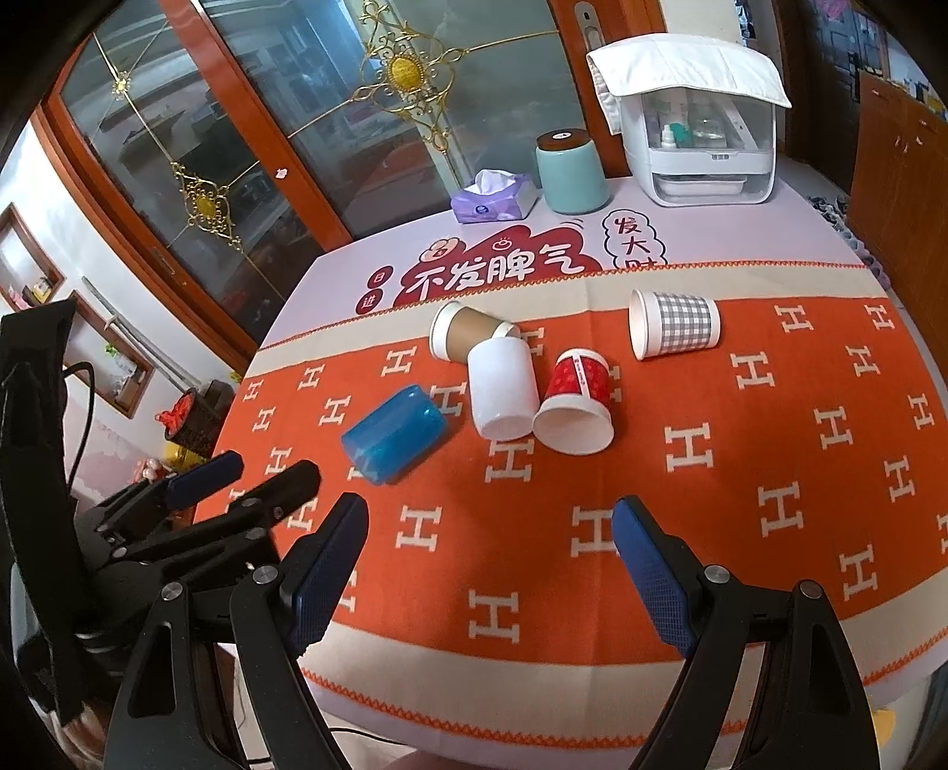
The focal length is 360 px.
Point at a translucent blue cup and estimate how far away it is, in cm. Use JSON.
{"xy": [393, 437], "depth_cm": 36.2}
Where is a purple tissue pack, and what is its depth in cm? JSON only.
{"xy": [508, 204], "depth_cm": 57.2}
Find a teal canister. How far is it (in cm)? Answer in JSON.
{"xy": [574, 185], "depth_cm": 50.6}
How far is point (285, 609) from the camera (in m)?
0.066
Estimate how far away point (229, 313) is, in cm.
109.9
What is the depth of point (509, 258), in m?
0.541
